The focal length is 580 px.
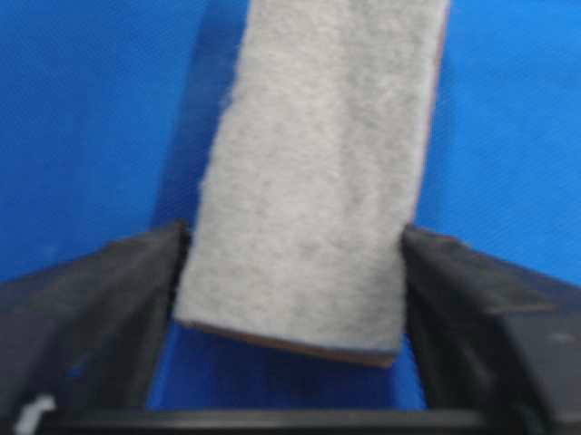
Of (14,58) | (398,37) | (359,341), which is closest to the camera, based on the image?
(359,341)

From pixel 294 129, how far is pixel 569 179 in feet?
0.260

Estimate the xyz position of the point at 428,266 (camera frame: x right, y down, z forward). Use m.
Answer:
(0.033, 0.012, 0.127)

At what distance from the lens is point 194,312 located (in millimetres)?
144

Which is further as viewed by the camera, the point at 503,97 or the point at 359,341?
the point at 503,97

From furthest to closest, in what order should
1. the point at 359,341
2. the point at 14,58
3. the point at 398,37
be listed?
the point at 14,58, the point at 398,37, the point at 359,341

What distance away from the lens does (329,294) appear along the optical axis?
14.3 cm

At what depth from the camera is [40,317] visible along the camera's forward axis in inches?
3.67

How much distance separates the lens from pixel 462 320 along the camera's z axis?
10.8cm

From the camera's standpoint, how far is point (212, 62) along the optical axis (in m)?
0.184

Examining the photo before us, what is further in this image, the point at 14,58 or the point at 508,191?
the point at 14,58

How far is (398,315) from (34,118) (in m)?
0.131

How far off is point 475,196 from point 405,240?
0.035 metres

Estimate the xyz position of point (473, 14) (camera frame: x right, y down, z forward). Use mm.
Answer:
(60, -62, 178)

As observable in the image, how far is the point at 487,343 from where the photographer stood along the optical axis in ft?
0.318

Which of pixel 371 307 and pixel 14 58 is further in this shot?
pixel 14 58

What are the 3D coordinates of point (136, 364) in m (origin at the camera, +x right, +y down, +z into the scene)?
(-0.033, 0.034, 0.131)

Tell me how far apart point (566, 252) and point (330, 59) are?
8.4cm

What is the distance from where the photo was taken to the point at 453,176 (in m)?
0.169

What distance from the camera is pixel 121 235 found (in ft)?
0.577

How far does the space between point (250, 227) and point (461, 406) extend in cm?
6.5

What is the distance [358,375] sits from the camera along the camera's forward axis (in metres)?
0.164
